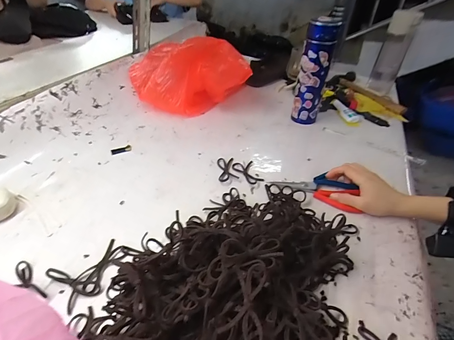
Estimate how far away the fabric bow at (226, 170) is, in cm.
50.5
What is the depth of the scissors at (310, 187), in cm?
45.8
